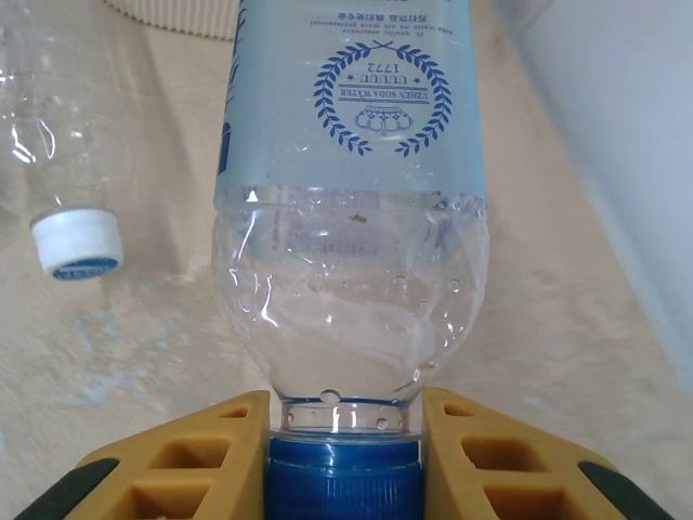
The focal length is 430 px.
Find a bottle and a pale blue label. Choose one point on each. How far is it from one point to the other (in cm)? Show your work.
Bottle: pixel (350, 251), depth ≈ 8.1 cm
Pale blue label: pixel (352, 96), depth ≈ 8.6 cm
Offset across the image ≈ 3.2 cm
Depth offset = 8.6 - 8.1 = 0.5 cm
Straight-line distance = sqrt(offset across the image^2 + depth offset^2) = sqrt(3.2^2 + 0.5^2) = 3.2 cm
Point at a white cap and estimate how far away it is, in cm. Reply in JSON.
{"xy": [78, 241], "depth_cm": 16.9}
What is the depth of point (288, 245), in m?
0.082
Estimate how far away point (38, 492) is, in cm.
17.2
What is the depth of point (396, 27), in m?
0.092
